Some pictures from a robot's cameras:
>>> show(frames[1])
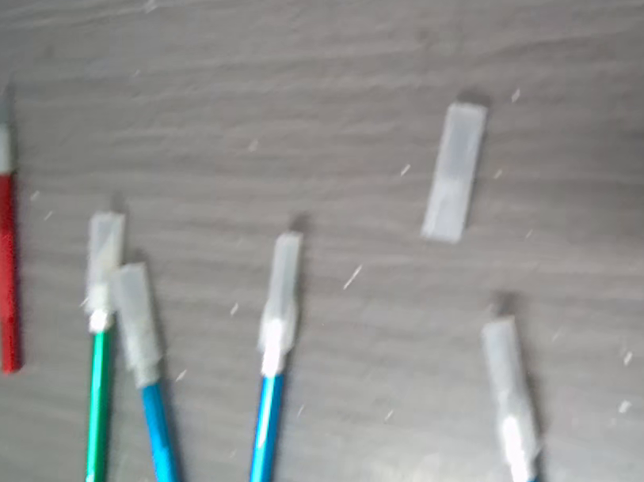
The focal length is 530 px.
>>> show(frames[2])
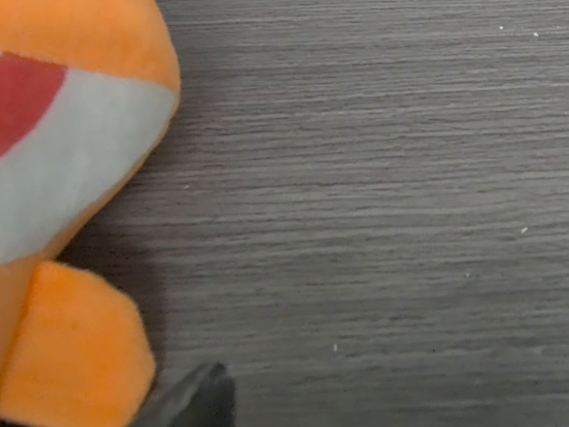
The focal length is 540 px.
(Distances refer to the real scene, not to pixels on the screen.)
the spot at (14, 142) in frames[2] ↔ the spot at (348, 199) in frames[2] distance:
3 inches
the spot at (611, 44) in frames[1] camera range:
6 inches
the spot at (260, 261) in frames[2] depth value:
7 inches
